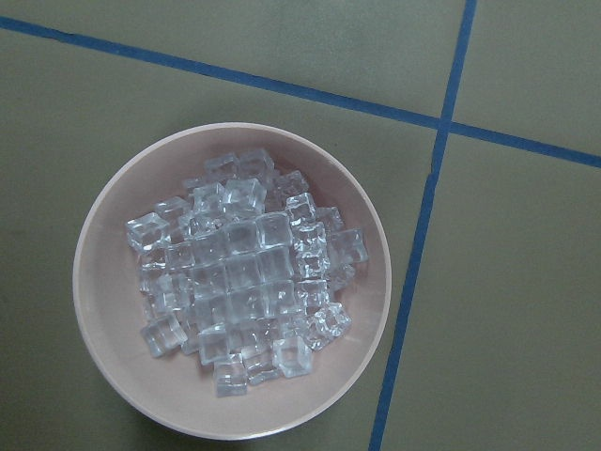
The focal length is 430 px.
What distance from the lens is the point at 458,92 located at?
38.2 cm

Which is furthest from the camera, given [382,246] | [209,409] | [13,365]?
[13,365]

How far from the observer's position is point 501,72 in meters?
0.384

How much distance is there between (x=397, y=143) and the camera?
1.245ft

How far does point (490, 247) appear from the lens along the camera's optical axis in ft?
1.252

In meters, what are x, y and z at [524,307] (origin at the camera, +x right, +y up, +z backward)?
(0.196, -0.074, -0.382)

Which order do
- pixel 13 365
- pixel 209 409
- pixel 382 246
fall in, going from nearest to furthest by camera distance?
pixel 382 246
pixel 209 409
pixel 13 365

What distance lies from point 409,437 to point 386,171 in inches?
9.11

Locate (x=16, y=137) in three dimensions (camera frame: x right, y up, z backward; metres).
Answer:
(-0.242, 0.073, -0.368)

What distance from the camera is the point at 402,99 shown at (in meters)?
0.380

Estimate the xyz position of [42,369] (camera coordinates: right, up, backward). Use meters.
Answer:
(-0.218, -0.123, -0.365)

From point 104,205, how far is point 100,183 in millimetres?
103

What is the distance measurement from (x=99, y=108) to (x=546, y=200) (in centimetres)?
39.7

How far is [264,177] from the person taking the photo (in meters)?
0.318

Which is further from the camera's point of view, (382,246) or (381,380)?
(381,380)

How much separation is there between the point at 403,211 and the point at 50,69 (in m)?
0.327

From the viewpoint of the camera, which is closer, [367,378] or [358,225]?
[358,225]

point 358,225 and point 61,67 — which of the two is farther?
point 61,67

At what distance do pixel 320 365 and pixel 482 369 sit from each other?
15.7 cm

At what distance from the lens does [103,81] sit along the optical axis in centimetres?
37.1

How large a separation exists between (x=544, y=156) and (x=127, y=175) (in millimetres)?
345

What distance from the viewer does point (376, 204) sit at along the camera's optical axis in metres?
0.378

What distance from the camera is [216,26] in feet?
1.232
